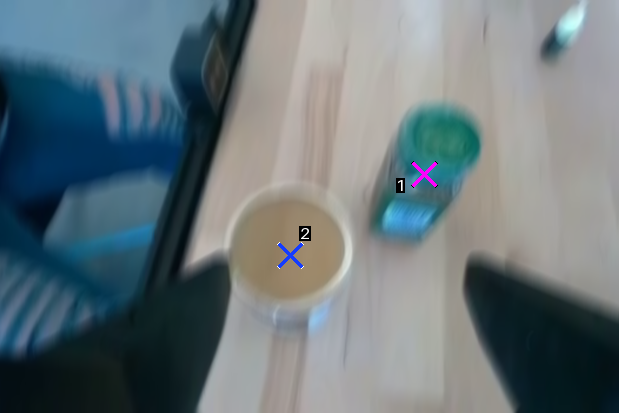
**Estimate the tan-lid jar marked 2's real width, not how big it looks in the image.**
5.9 cm

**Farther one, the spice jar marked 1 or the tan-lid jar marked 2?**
the spice jar

